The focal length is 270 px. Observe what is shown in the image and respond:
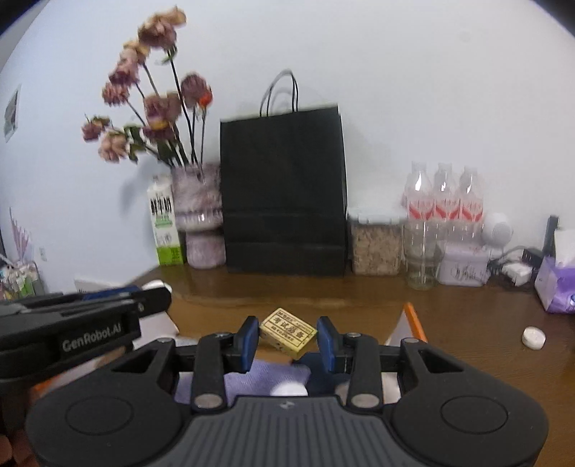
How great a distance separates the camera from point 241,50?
19.65 inches

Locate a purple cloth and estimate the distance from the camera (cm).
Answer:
[265,378], 22.2 cm

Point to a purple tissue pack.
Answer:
[556, 288]

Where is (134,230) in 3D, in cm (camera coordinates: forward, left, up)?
(77.4, 50.6, 9.4)

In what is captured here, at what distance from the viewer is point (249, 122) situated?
18.69 inches

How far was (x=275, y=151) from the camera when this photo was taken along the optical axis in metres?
0.478

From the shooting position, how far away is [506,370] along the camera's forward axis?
0.219 metres

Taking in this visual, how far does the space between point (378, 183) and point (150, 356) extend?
0.562m

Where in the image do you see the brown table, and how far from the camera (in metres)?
(468, 315), 0.340 metres

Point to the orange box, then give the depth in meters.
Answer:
(414, 319), 0.234 meters

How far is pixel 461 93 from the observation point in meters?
0.412

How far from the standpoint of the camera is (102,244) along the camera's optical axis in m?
0.848

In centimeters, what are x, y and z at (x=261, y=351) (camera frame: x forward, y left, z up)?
(31.5, 3.4, -11.3)

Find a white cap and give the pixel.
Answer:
(533,337)

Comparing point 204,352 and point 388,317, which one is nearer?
point 204,352

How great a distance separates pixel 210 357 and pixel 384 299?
0.396m

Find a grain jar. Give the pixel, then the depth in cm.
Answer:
(376,242), 48.4 cm

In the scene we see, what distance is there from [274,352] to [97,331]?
0.251m

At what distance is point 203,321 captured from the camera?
0.328 meters

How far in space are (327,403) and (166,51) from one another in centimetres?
51.4

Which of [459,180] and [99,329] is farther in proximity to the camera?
[459,180]

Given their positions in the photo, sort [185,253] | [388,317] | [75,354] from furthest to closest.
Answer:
[185,253] → [388,317] → [75,354]

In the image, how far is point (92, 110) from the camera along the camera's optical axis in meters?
0.659
